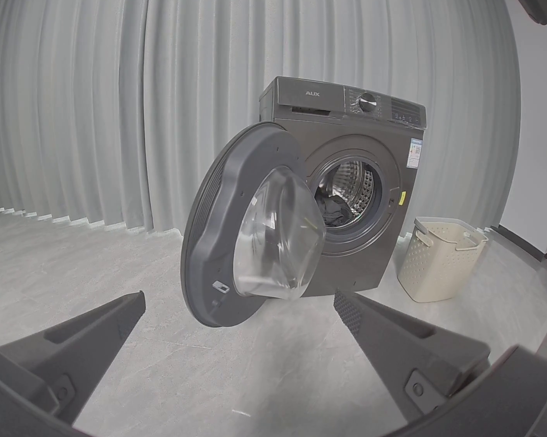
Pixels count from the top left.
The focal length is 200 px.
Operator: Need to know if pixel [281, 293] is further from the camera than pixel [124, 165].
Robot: No.
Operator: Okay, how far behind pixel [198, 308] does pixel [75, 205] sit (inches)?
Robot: 29.8 inches.
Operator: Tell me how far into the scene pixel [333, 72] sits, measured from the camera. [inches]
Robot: 36.9 inches.
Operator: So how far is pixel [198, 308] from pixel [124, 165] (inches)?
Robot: 43.7 inches.
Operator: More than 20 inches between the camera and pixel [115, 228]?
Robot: Yes.
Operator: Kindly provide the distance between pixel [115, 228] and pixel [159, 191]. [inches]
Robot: 19.1 inches.
